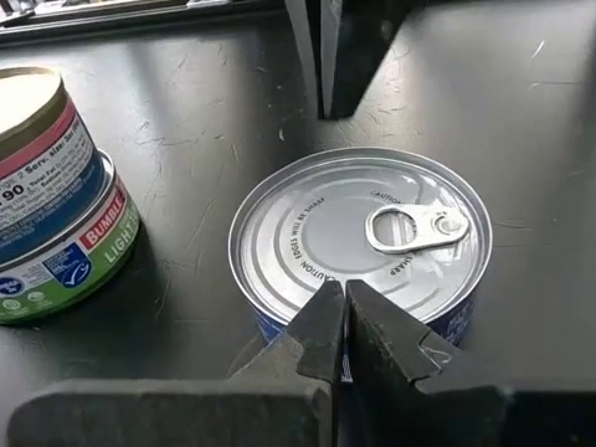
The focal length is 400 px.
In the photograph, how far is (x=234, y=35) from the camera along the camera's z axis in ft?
1.234

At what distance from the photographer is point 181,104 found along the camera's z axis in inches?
11.41

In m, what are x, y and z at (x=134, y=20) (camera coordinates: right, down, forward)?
(-0.178, -0.221, 0.441)

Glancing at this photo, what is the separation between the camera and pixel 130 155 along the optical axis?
0.824 feet

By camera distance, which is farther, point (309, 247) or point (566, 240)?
point (566, 240)

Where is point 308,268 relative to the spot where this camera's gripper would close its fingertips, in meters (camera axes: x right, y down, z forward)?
(-0.010, -0.006, 0.014)

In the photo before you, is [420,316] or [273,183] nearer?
[420,316]

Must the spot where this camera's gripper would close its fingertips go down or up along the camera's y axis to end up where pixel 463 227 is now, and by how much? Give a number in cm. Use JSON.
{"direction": "up", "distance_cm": 1.9}

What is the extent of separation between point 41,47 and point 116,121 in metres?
0.238

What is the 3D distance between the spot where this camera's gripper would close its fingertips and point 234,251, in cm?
4.1

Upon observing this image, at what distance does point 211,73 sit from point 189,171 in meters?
0.129

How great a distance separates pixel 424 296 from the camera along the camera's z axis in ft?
0.363

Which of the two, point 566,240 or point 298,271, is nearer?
point 298,271

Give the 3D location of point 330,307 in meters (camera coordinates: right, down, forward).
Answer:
(0.007, 0.018, 0.086)

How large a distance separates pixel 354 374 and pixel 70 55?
446 mm

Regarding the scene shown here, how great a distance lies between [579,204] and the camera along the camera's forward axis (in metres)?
0.167

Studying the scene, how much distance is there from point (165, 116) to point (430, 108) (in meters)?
0.177

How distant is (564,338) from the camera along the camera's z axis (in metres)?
0.128

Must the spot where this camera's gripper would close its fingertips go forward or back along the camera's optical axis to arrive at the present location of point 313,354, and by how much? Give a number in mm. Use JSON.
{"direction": "back", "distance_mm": 44}

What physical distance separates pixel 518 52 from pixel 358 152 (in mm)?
198

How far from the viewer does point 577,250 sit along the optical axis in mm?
151

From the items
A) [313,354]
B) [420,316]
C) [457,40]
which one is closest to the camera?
[313,354]

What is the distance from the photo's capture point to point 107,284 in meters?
0.176

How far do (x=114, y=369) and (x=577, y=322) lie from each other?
162 mm

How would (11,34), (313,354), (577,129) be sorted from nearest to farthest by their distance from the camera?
(313,354) → (577,129) → (11,34)

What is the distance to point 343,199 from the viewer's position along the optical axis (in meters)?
0.140

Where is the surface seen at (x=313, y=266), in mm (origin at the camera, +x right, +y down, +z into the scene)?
(5, 13, 123)
